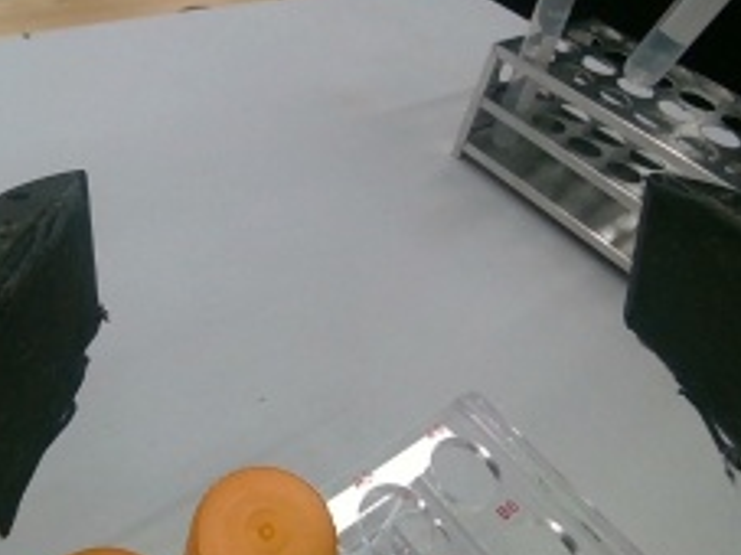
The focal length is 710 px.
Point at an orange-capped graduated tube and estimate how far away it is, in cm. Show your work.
Pixel: (262, 543)
Edge pixels: (190, 530), (334, 530)
Span in pixels = 334 - 190 = 144 px
Actual span ~ 2.0 cm
Distance = focal length * actual span / span in pixels = 710 * 2.0 / 144 = 9.9 cm
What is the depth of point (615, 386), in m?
0.297
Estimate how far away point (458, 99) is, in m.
0.474
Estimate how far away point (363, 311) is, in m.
0.306
